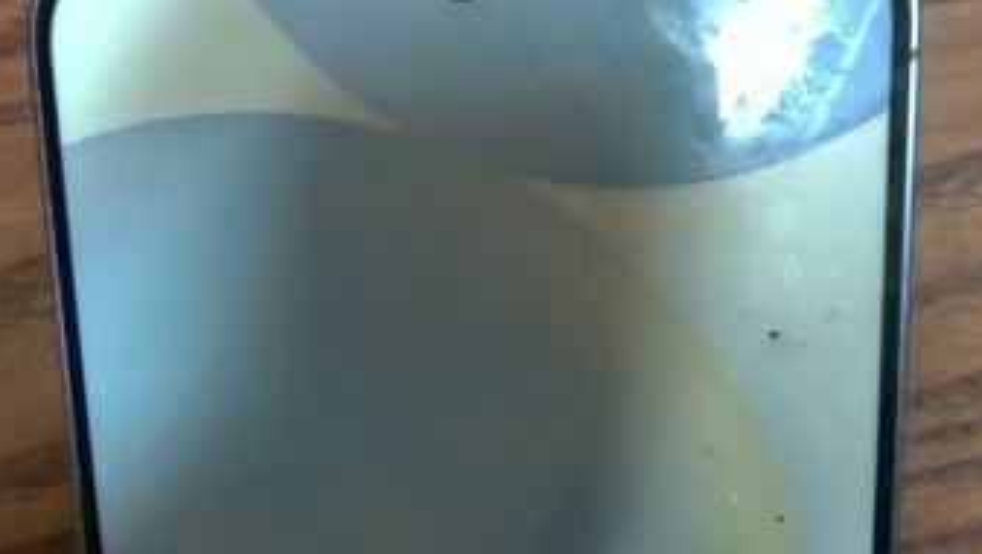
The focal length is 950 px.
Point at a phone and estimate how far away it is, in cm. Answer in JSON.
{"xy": [482, 155], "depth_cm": 8.1}
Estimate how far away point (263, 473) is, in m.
0.086
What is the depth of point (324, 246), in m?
0.082
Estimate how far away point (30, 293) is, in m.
0.093
